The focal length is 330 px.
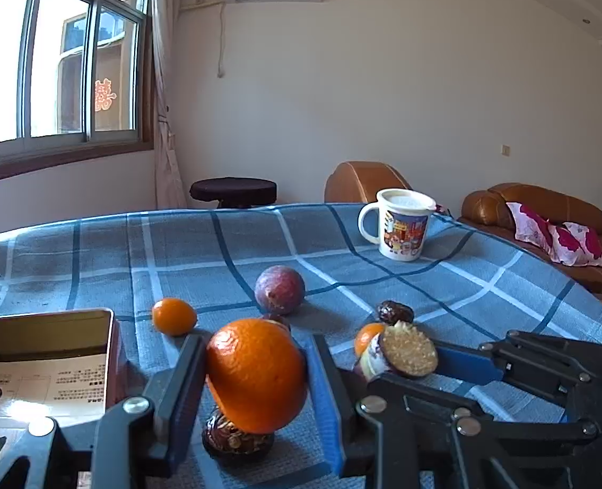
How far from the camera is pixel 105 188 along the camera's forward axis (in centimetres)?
166.7

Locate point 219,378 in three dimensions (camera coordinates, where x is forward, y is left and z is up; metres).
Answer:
(0.106, 0.028, -0.048)

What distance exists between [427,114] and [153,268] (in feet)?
8.565

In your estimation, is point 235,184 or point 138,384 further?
point 235,184

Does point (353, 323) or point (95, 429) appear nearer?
point (95, 429)

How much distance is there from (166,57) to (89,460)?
2586mm

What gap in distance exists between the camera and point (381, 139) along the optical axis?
8.144 ft

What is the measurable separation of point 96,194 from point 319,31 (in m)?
2.065

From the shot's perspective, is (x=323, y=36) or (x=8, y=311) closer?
(x=8, y=311)

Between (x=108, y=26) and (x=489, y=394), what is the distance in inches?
97.80

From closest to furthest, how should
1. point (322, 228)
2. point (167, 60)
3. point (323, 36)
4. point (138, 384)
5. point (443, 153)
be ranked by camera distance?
1. point (138, 384)
2. point (322, 228)
3. point (167, 60)
4. point (323, 36)
5. point (443, 153)

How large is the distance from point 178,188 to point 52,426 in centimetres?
256.4

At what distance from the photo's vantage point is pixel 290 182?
2.613 meters

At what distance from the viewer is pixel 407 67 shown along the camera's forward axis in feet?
7.489

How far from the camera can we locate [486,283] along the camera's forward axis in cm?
42.3

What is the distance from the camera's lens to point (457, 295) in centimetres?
40.8

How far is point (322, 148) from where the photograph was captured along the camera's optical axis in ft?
8.284

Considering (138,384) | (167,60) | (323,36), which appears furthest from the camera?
(323,36)

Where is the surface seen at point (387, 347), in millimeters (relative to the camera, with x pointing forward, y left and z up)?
(146, -42, -48)

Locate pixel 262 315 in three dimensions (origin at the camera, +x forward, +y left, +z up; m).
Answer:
(0.330, 0.039, -0.074)

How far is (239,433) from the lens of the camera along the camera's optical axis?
15.7 cm

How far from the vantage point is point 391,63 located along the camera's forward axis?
2282 millimetres

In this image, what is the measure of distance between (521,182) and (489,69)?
107.1cm
